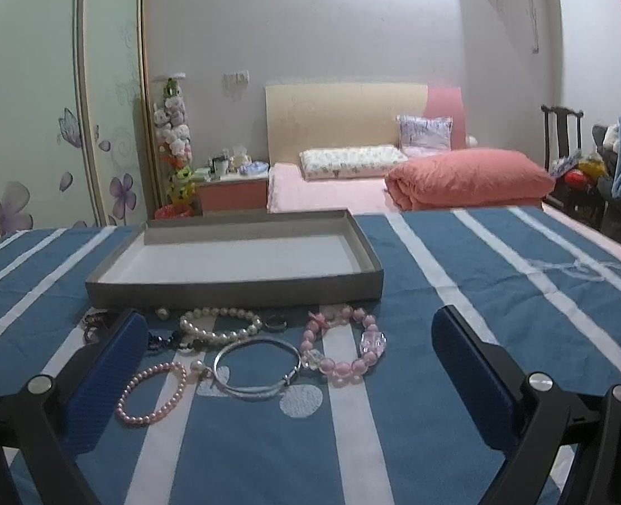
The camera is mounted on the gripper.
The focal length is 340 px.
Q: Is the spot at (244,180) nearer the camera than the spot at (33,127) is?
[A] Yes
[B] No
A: B
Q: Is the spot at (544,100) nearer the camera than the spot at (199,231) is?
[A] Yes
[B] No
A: B
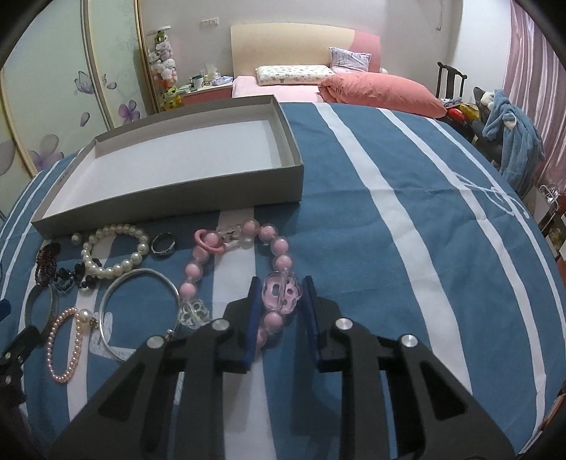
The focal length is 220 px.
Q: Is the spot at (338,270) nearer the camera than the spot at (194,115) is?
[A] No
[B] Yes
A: B
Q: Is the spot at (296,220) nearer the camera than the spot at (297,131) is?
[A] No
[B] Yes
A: B
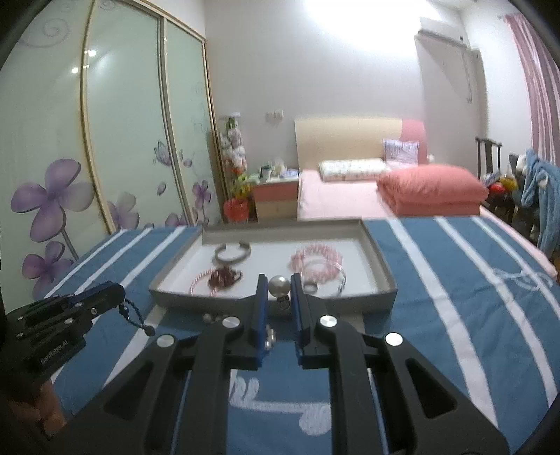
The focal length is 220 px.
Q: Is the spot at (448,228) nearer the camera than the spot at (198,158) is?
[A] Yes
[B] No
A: A
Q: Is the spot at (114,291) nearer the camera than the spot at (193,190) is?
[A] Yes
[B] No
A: A
